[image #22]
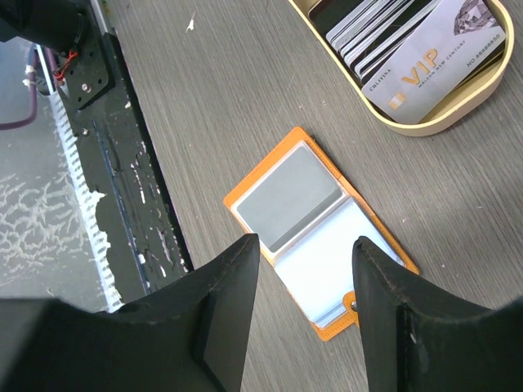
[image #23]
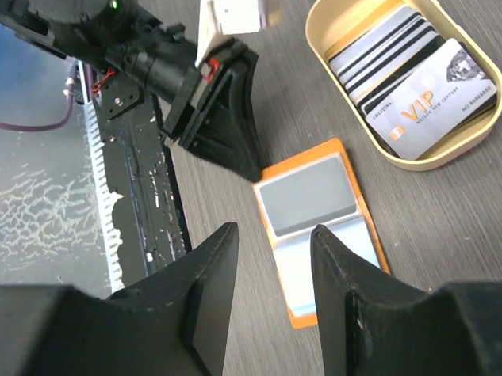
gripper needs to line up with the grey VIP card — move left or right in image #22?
right
